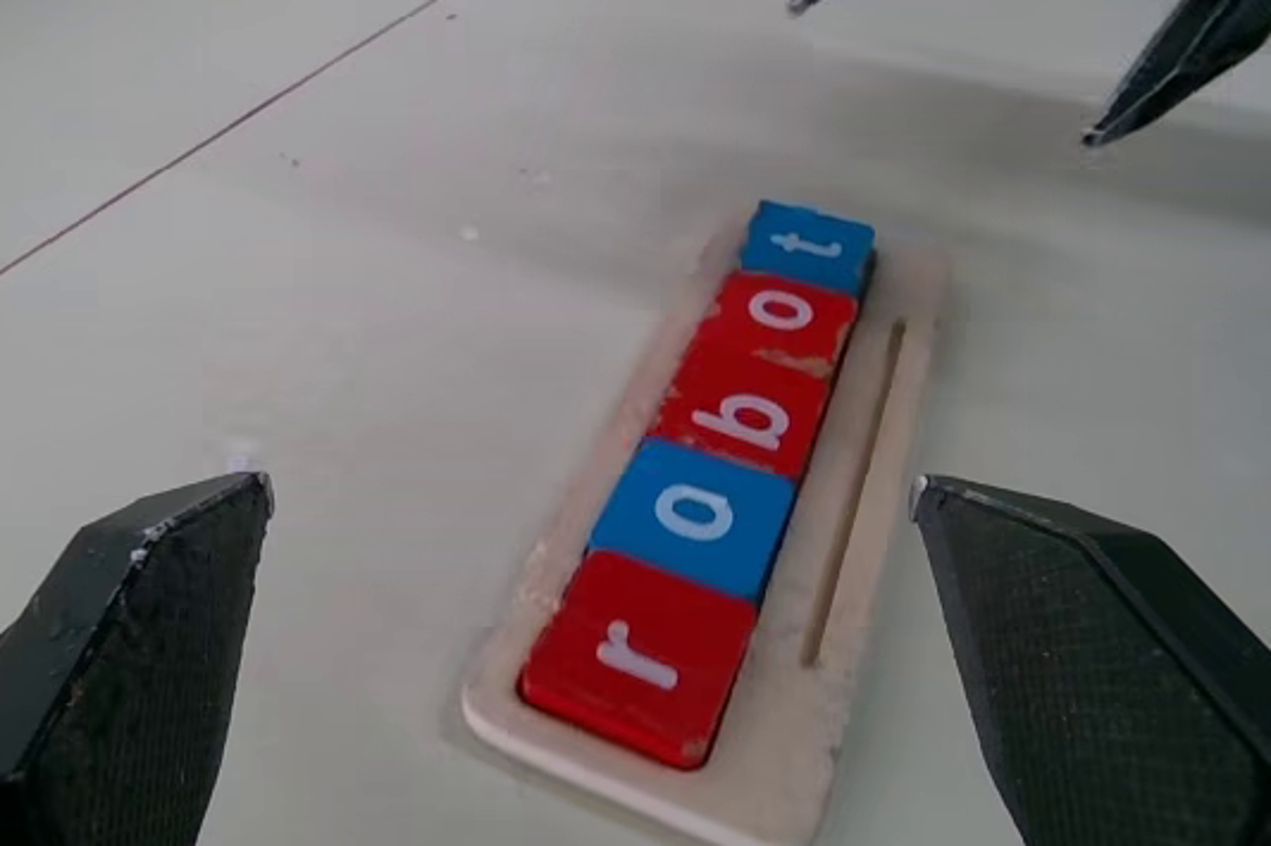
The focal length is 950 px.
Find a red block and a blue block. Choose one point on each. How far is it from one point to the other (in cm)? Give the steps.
Red block: at (637, 656), depth ~ 15.5 cm
Blue block: at (690, 513), depth ~ 17.5 cm
Difference across the image ~ 2.5 cm
Depth difference = 17.5 - 15.5 = 2.0 cm
Straight-line distance = sqrt(difference across the image**2 + depth difference**2) = sqrt(2.5**2 + 2.0**2) = 3.2 cm
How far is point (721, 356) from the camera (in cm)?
20.6
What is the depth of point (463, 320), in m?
0.24
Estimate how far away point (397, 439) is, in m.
0.21
